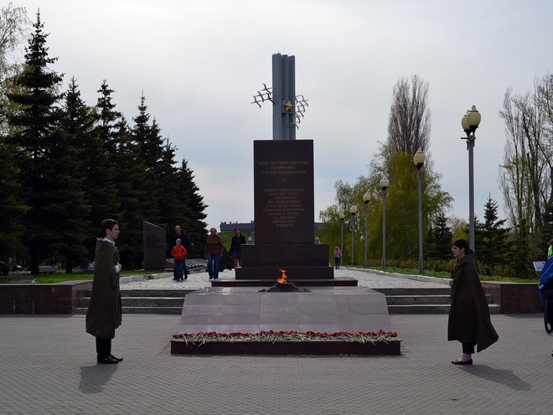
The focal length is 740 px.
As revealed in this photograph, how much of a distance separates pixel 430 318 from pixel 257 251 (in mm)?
4809

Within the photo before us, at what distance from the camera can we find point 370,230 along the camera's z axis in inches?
2187

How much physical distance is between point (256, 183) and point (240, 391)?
36.3ft

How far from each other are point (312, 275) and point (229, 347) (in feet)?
25.0

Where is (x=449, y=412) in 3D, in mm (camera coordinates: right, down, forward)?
(1622, 1916, 6896)

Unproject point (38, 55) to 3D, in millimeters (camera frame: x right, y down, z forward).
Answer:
(-10921, -6950, 34028)

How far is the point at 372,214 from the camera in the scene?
58663 millimetres

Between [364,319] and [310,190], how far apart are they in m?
7.29

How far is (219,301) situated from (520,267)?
24723mm

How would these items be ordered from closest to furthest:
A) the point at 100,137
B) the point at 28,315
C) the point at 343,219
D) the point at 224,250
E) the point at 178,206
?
the point at 28,315 < the point at 224,250 < the point at 100,137 < the point at 178,206 < the point at 343,219

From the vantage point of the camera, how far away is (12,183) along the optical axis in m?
27.0

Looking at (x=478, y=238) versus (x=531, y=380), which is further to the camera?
(x=478, y=238)

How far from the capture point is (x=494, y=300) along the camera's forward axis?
1717cm

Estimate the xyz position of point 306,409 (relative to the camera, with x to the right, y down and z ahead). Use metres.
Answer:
(0.28, 1.90, 6.96)

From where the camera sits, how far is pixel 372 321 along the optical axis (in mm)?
11602

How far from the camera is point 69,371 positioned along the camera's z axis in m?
9.19

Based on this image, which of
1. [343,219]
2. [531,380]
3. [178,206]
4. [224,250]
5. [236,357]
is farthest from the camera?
[343,219]

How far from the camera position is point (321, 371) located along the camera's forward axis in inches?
364

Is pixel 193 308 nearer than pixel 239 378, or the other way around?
pixel 239 378

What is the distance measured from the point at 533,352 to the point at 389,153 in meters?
51.2

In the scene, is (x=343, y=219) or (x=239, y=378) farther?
(x=343, y=219)

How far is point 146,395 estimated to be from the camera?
7.70 m

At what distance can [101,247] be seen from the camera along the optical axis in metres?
9.99
